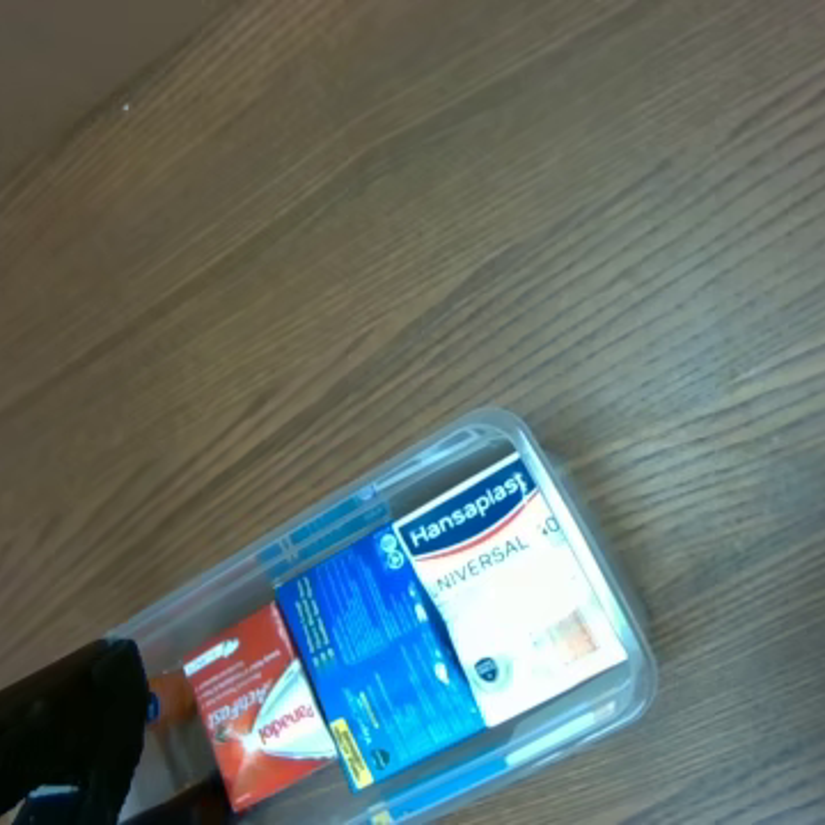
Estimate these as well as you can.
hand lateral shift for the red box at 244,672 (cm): left by 13.3
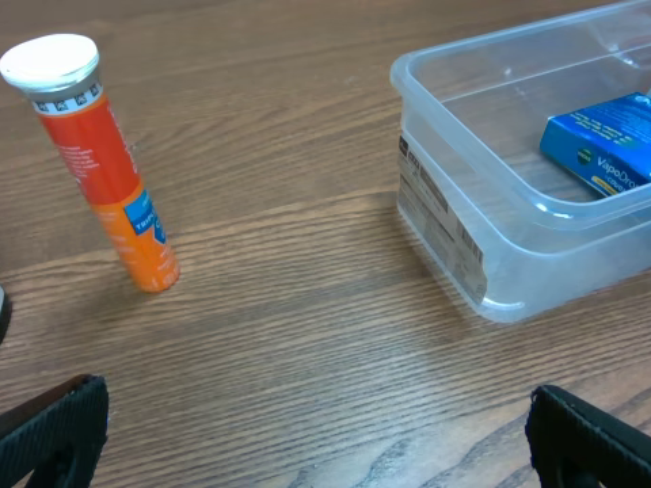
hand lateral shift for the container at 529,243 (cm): right by 9.3
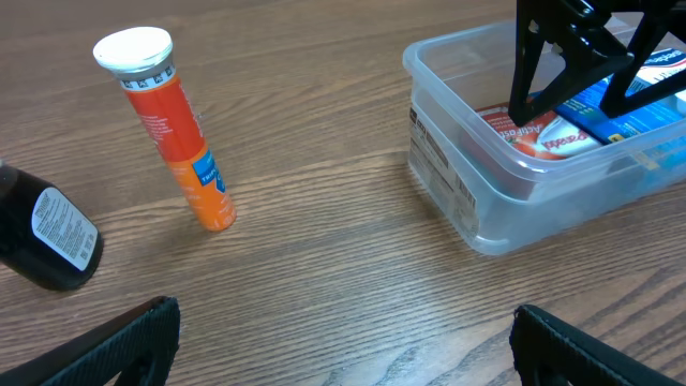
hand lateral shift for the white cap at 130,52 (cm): left by 9.7
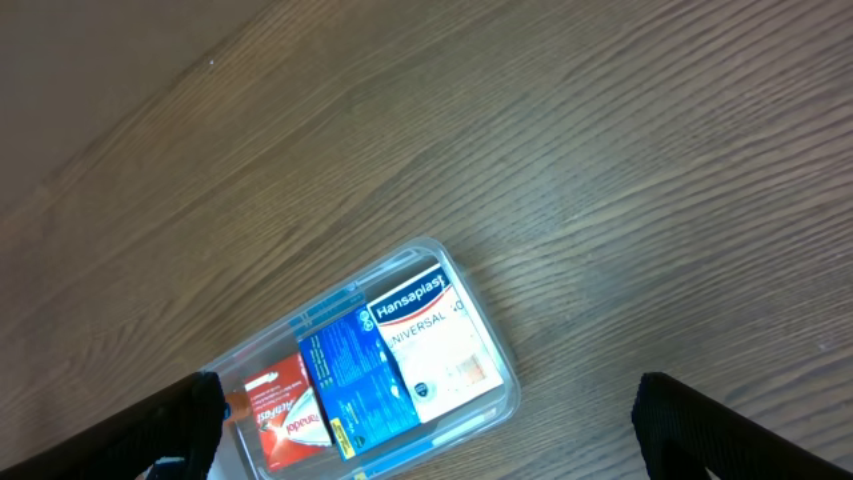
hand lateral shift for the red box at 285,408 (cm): left by 12.7
